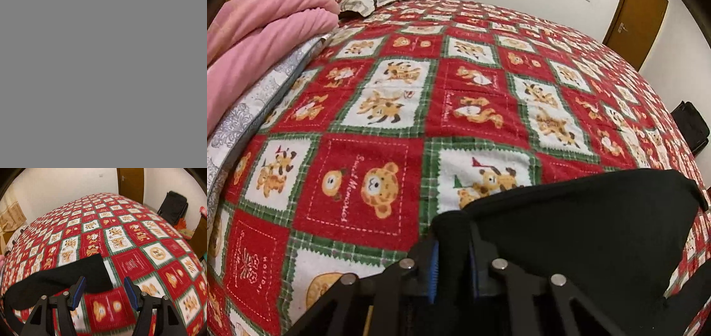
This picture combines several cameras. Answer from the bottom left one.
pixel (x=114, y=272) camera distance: 204 millimetres
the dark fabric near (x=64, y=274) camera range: 216 millimetres
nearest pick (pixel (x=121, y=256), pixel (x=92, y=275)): Pixel (x=92, y=275)
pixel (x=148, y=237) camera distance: 261 millimetres
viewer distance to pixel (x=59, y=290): 186 millimetres
